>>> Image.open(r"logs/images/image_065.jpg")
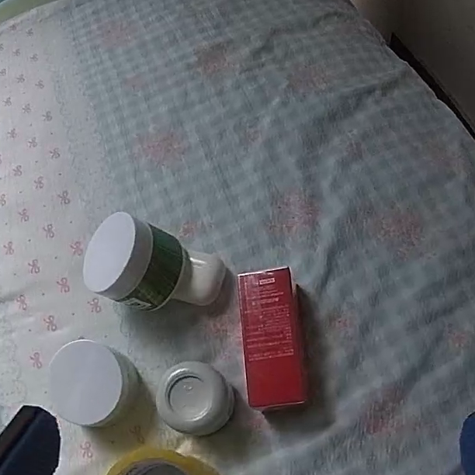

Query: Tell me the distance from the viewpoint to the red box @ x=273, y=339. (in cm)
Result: 34.2 centimeters.
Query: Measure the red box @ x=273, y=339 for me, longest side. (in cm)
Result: 10.4 centimeters.
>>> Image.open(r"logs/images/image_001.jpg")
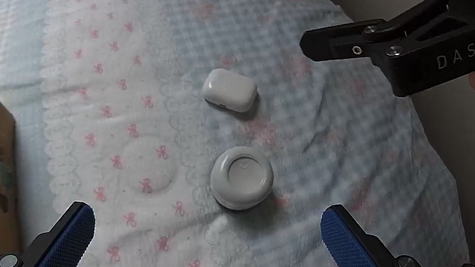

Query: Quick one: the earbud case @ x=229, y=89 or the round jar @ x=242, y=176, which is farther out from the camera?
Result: The earbud case.
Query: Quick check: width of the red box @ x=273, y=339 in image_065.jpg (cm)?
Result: 4.6 centimeters.
